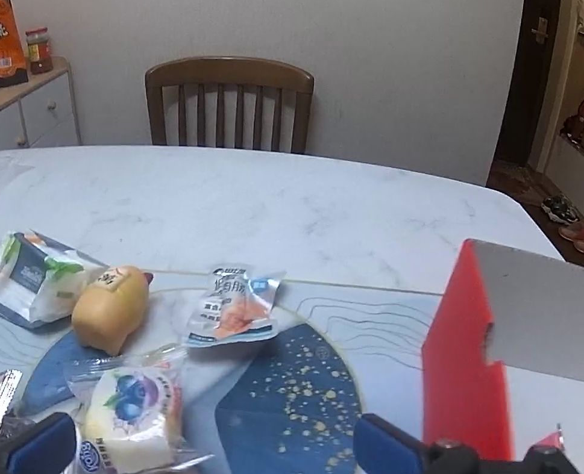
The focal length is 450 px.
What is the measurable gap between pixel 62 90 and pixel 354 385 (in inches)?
47.24

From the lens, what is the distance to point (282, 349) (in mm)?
339

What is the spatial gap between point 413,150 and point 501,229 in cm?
81.6

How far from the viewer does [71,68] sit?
1162 mm

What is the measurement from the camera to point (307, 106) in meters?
1.185

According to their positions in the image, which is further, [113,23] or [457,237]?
[113,23]

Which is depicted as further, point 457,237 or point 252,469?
point 457,237

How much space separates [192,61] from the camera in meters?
1.134

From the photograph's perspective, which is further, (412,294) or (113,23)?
(113,23)

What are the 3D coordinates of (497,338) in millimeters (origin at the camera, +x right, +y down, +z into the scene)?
(170, 75, 331)

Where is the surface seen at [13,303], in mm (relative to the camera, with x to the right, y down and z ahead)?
(-237, 50, 328)

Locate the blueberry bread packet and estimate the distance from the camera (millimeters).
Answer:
(134, 420), 220 millimeters

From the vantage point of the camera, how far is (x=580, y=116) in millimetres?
2372

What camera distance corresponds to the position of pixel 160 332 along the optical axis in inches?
13.38

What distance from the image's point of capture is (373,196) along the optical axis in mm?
578

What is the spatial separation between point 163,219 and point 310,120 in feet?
2.885

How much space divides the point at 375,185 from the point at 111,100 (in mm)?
958

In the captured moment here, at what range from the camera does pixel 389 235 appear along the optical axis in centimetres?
50.1
